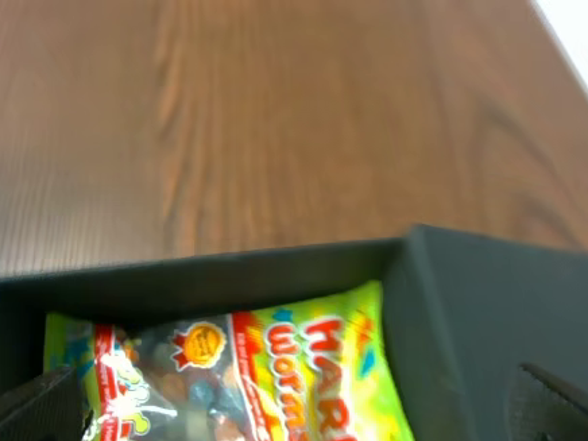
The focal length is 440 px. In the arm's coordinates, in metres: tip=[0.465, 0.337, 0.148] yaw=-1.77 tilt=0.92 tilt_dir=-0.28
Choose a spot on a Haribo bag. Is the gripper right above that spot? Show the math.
Haribo bag: at (243, 398)
Spot straight below the gripper: (263, 439)
Error right in the image: about -0.010 m
Error up in the image: about 0.019 m
Image right, in the arm's axes = (cos(yaw), sin(yaw)) = (cos(-1.77), sin(-1.77)) = (-0.198, -0.980)
Image up, in the arm's axes = (-sin(yaw), cos(yaw)) = (0.980, -0.198)
Move = error right * image right + error up * image up = -0.010 * (-0.198, -0.980) + 0.019 * (0.980, -0.198) = (0.021, 0.006) m
Goal = tip + move = (0.465, 0.337) + (0.021, 0.006) = (0.486, 0.343) m
Distance to move = sqrt(0.021^2 + 0.006^2) = 0.022 m
Lined up (within 0.02 m)? 0.022 >= 0.02, so no
